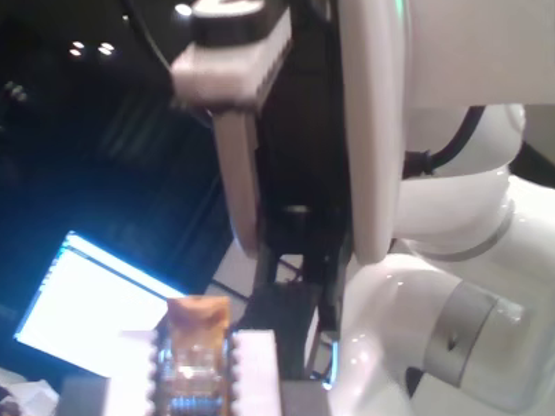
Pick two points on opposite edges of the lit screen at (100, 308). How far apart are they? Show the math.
True size ≈ 29.1 cm
Edge pixels: (70, 362), (126, 262)
Size in the image = √((126 − 70)² + (362 − 262)²) = 115 px
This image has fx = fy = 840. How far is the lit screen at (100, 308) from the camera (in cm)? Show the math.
Depth = focal length × true size / size in the image = 840 × 29.1 / 115 = 212.6 cm
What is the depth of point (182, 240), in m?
3.32
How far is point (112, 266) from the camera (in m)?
2.23
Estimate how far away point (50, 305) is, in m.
2.16
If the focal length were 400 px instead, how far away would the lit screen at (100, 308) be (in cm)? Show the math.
Depth = focal length × true size / size in the image = 400 × 29.1 / 115 = 101.2 cm
